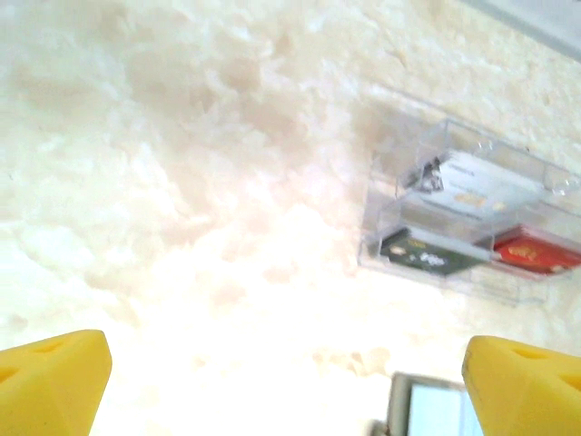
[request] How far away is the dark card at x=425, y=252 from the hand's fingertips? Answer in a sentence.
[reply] The fingertips are 23.6 centimeters from the dark card at x=425, y=252.
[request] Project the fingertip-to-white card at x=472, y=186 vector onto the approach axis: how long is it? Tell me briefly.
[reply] 18.1 centimeters ahead.
